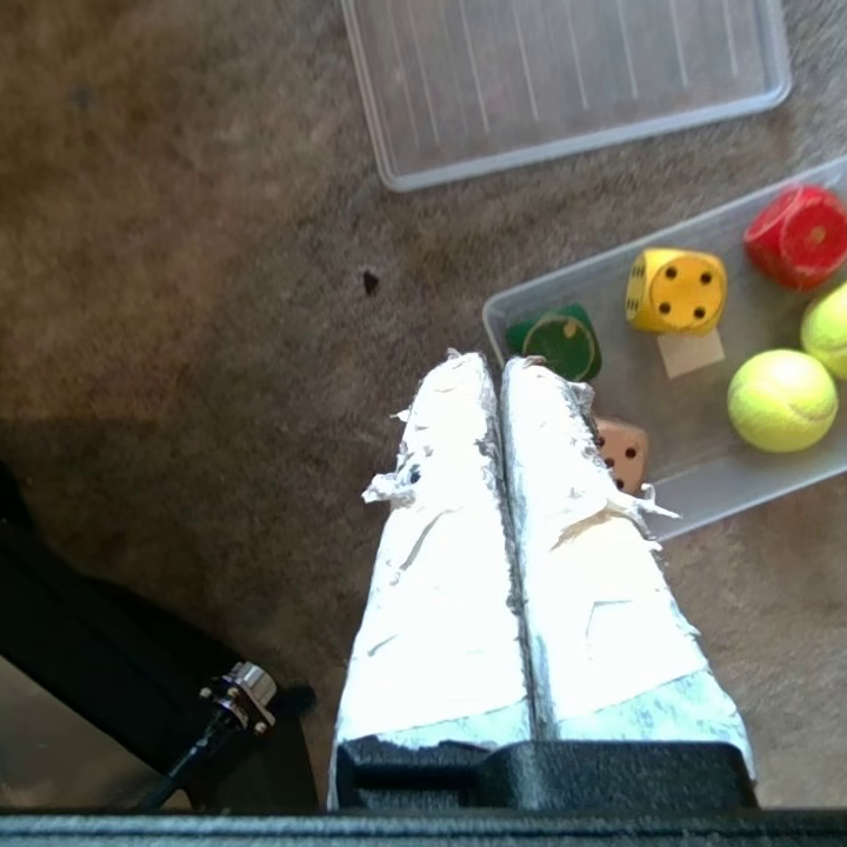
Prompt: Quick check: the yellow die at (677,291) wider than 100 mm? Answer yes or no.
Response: No

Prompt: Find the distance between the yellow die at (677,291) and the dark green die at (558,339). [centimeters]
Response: I get 7.9 cm.

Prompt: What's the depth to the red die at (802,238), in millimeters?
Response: The red die at (802,238) sits about 470 mm away.

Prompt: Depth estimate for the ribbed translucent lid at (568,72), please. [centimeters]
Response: The camera is 50.6 cm from the ribbed translucent lid at (568,72).

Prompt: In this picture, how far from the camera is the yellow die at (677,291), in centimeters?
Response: Approximately 47.4 cm.

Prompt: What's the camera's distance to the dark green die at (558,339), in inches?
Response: Around 18.9 in.

